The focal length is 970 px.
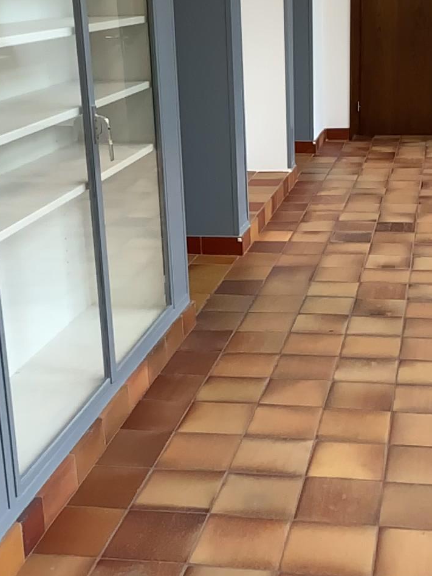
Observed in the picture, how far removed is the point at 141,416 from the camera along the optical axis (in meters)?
3.53

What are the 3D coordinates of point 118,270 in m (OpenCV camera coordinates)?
(-0.40, -0.07, 4.00)

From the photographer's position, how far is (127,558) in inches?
105

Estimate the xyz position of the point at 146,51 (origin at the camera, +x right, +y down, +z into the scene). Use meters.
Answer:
(-0.27, -0.90, 3.68)

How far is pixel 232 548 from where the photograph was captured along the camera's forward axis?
2694mm

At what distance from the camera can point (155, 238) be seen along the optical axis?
4088 mm

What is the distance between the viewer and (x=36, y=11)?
340 cm

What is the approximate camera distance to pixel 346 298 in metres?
4.68

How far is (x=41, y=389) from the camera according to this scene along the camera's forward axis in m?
3.29

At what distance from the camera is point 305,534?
274 cm

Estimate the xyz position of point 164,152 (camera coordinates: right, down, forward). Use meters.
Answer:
(-0.21, -0.56, 3.97)

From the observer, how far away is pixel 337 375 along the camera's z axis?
12.5 feet
